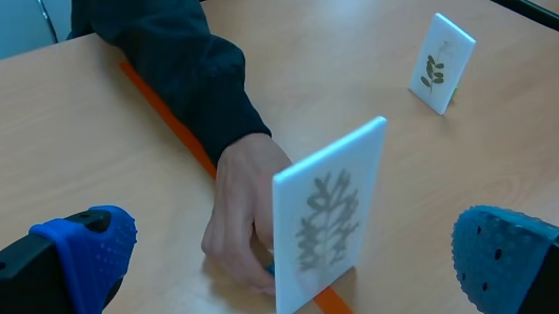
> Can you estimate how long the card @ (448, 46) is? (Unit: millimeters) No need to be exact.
86 mm
